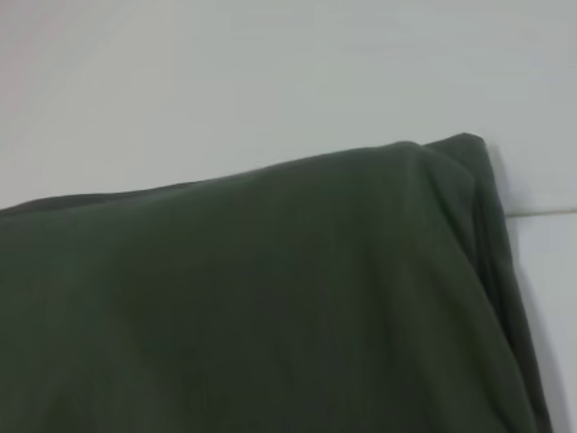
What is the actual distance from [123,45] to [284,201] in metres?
0.18

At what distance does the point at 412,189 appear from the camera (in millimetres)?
273

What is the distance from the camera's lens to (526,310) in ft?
0.84

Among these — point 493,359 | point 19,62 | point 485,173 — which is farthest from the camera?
point 19,62

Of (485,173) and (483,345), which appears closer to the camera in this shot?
(483,345)

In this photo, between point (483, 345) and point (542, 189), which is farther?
point (542, 189)

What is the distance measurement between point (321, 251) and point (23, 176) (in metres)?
0.16

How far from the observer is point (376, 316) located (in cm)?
25.1

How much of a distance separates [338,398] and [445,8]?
0.23 m

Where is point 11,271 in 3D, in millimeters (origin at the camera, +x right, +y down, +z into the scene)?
(-103, 21, 305)

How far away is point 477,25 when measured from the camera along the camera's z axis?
376 mm

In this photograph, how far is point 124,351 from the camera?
0.855 feet

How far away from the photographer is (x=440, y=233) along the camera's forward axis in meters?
0.26

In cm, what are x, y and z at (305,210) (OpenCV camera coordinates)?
(0.6, -0.2, 28.4)

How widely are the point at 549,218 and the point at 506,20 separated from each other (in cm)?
13.2

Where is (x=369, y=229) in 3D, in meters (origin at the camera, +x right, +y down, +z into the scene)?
(0.027, 0.004, 0.272)

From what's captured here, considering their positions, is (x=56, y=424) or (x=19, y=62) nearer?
(x=56, y=424)

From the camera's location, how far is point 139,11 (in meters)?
0.45

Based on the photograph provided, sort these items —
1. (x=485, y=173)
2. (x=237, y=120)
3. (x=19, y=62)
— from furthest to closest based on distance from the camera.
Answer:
1. (x=19, y=62)
2. (x=237, y=120)
3. (x=485, y=173)

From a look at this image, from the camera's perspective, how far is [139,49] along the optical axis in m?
0.42

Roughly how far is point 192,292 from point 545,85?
0.17m

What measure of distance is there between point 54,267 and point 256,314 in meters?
0.08

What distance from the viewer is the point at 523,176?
0.30 m
